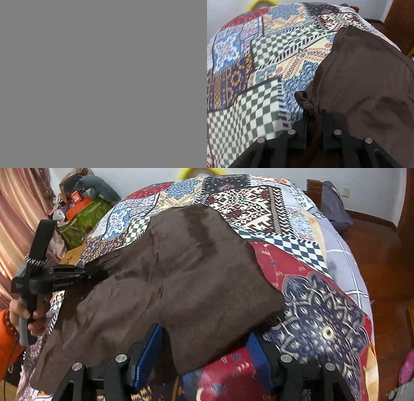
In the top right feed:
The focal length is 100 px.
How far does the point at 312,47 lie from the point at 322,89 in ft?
0.35

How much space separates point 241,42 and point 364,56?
1.073 ft

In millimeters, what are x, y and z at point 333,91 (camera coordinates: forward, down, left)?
(126, 9, -29)

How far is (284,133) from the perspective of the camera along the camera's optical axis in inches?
2.87

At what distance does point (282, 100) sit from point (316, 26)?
249 mm

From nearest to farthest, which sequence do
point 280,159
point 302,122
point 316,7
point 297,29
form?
point 280,159 → point 302,122 → point 297,29 → point 316,7

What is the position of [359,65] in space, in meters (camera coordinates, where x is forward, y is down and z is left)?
(0.140, -0.029, -0.075)

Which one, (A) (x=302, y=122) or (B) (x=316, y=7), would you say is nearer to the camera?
(A) (x=302, y=122)

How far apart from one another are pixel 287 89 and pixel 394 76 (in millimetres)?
186

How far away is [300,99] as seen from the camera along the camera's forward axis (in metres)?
0.12

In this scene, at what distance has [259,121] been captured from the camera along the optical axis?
0.13m

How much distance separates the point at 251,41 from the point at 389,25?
227.0 centimetres

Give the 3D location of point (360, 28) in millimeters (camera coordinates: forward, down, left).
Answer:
(293, -207, -181)

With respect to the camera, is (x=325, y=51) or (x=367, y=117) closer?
(x=367, y=117)

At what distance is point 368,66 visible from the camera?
0.14 m

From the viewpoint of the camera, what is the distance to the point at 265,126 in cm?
12.1

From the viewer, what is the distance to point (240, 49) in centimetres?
23.5

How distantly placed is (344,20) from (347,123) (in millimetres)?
371

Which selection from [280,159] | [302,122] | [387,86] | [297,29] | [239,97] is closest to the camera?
[280,159]

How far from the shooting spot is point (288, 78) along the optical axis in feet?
0.59

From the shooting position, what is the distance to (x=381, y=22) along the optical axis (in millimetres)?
1417

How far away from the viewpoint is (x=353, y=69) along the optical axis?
5.43 inches

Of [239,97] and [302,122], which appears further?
[239,97]
